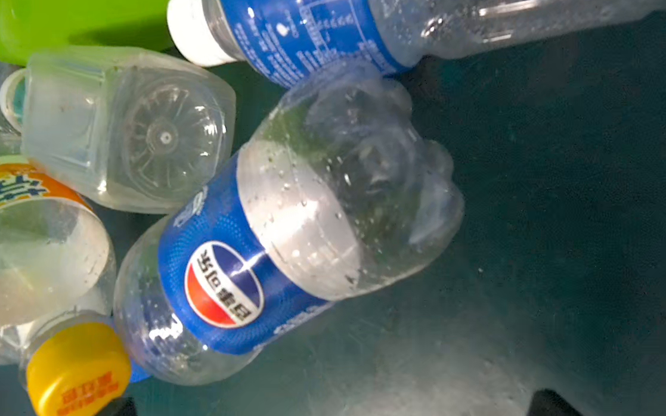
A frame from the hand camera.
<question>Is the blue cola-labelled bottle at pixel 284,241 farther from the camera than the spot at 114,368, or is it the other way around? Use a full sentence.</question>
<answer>Looking at the blue cola-labelled bottle at pixel 284,241 and the spot at 114,368, the one further back is the spot at 114,368.</answer>
